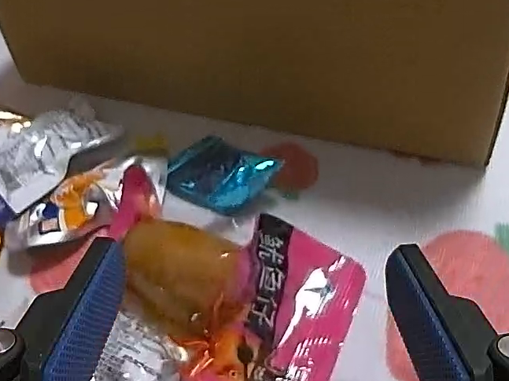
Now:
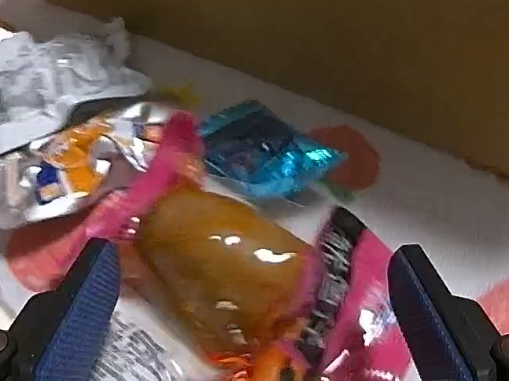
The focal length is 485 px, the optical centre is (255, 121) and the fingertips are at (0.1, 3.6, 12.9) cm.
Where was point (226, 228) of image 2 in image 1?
[176, 244]
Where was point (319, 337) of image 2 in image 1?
[266, 317]
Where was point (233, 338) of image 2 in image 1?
[196, 325]
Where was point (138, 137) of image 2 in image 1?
[119, 178]
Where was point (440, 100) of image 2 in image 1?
[356, 107]
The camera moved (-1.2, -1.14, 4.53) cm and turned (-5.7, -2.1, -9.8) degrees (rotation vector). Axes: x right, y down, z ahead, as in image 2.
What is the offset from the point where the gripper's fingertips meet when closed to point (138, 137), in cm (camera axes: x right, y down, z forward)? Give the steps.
Same point in image 1: (119, 178)
Lens distortion: small
Corrected for the turn = (119, 178) rotated by (5.7, 2.1, 9.8) degrees = (135, 107)
Parallax in y = 107 - 137 = -30 px
Pixels from centre = 107 - 121 = -14 px
Depth = (focal length × move down - pixels from centre × move ahead) / parallax = (485 × (-1.14) - (-14) × 4.53) / (-30) = (-552.9 - (-63.42)) / (-30) = -489.48 / (-30) = 16.3 cm
Right of the camera = (x - centre x) × depth / focal length = (138 - 255) × 16.3 / 485 = -3.9 cm
Down from the camera = (y - centre y) × depth / focal length = (137 - 121) × 16.3 / 485 = 0.5 cm
Offset = (right, down, depth) - fingertips = (-3.9, 0.5, 16.3) - (0.1, 3.6, 12.9) = (-4.0, -3.1, 3.4) cm
Would closing now pinch that exact spot? no
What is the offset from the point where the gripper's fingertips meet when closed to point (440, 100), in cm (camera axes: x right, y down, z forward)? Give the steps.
Same point in image 1: (356, 107)
Lens distortion: too large to triangulate
Estimated depth ≈ 16.6 cm
Right of the camera ≈ 6.7 cm
Down from the camera ≈ -0.8 cm
Offset = (right, down, depth) - fingertips = (6.7, -0.8, 16.6) - (0.1, 3.6, 12.9) = (6.6, -4.4, 3.7) cm
Would closing now pinch that exact spot? no
